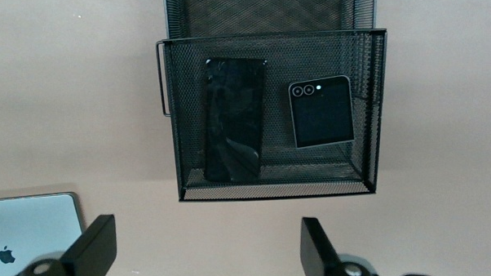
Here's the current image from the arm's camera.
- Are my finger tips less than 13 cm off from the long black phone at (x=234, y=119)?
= No.
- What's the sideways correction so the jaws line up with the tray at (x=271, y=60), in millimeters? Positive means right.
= 59
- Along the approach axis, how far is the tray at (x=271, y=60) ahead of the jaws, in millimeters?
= 223
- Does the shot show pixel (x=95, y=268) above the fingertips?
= No.
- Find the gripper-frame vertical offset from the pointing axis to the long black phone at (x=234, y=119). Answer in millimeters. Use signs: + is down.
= -22
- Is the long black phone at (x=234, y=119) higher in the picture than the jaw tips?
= Yes.
